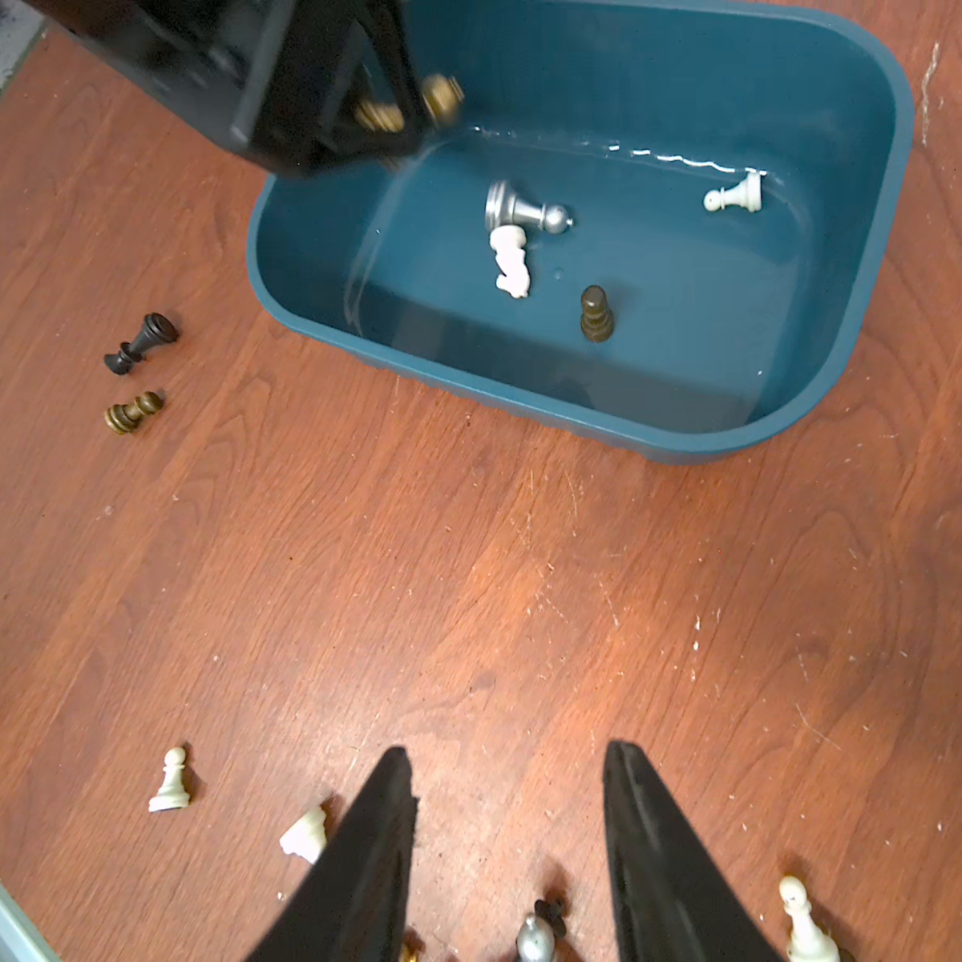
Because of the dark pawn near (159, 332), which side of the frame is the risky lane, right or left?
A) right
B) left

B

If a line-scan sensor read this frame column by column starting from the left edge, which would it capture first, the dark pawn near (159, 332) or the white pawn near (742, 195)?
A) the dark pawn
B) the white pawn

A

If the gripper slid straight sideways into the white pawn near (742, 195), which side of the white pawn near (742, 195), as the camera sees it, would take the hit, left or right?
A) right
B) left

B

